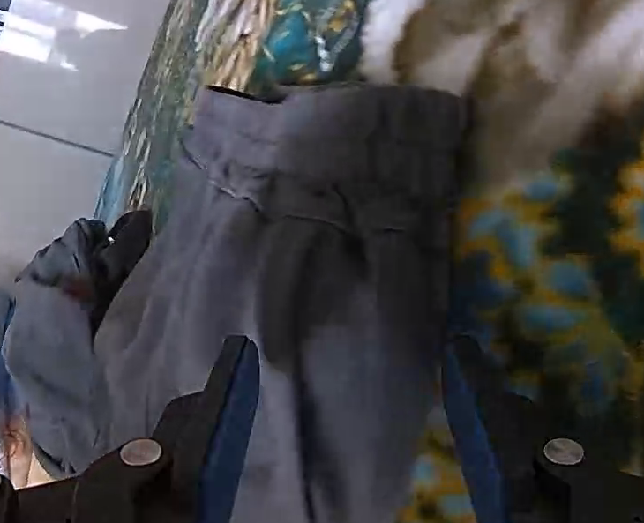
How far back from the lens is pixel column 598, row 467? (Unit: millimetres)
About 71mm.
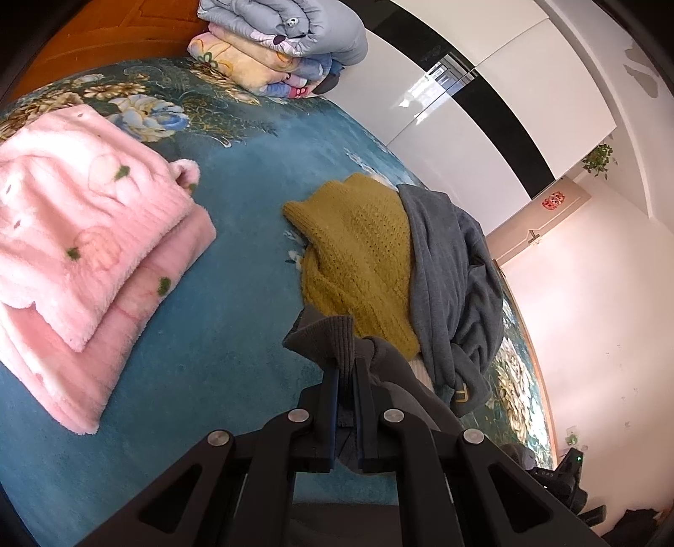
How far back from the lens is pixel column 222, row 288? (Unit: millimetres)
About 229mm.
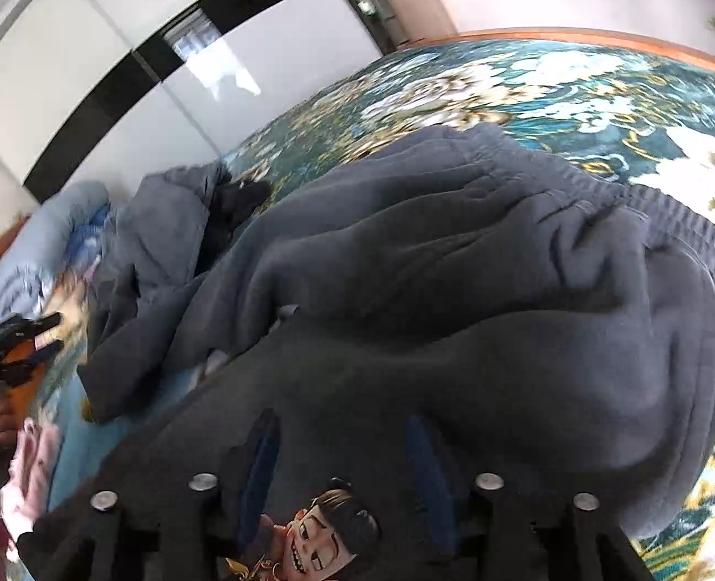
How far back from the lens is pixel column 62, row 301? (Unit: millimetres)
About 829mm.
